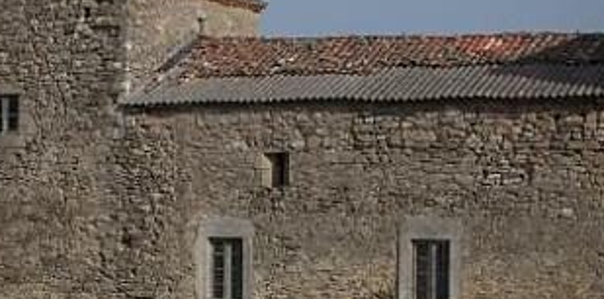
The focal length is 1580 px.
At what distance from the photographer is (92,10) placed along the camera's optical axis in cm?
2403

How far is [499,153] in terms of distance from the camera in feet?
71.9

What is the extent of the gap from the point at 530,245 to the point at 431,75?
9.76 feet

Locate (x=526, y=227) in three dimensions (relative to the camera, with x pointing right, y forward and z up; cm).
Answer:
(303, 2178, -106)

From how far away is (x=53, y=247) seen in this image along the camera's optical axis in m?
24.1

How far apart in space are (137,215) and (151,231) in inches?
12.5

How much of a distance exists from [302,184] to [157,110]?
2.54m

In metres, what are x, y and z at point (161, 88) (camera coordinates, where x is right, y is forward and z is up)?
(-2.12, 23.92, 0.92)

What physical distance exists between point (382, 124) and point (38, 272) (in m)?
5.86

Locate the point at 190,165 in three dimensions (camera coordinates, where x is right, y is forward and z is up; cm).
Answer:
(-165, 2349, -23)

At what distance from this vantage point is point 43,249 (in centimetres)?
2409

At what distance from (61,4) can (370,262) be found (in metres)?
6.24

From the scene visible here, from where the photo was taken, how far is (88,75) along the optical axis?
24004mm

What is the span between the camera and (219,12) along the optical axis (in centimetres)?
2743

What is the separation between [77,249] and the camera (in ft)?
78.6

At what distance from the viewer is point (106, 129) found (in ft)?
78.4

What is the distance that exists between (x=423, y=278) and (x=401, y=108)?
240 cm

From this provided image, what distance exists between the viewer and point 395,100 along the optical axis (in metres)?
22.3
